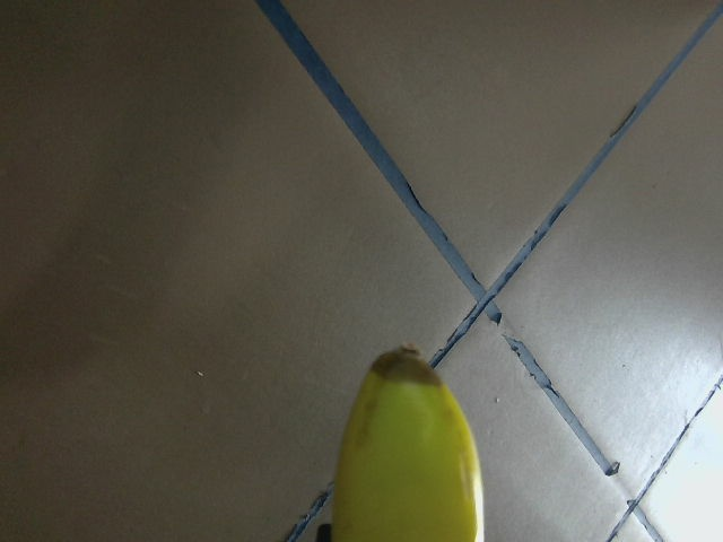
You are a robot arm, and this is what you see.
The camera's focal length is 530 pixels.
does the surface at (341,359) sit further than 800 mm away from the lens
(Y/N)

N

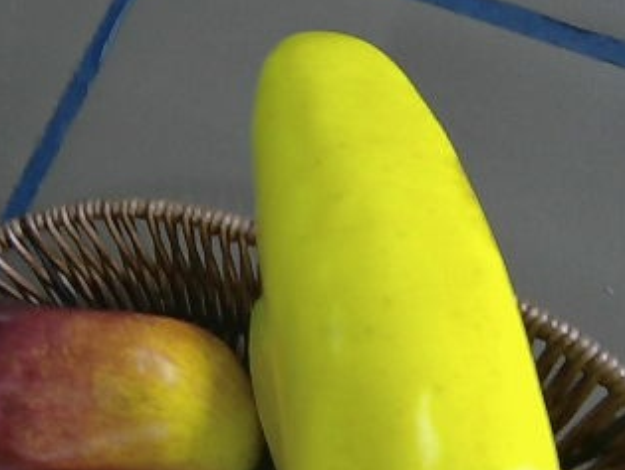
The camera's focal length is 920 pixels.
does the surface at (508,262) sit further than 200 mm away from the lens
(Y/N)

Y

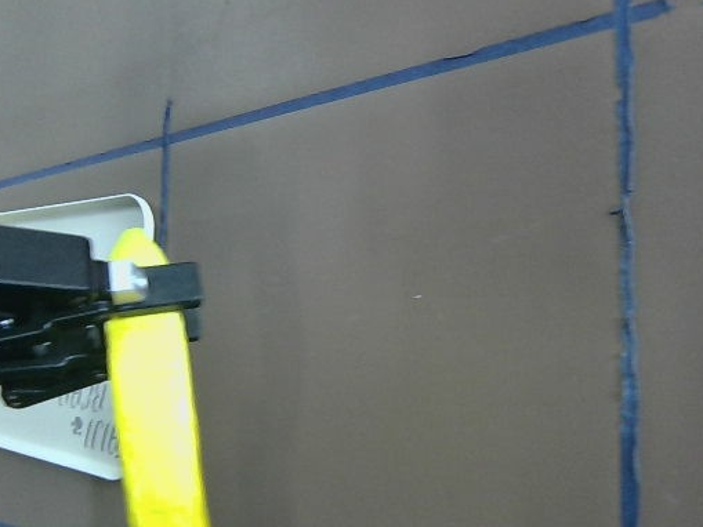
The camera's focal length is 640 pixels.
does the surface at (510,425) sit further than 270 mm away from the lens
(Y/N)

Y

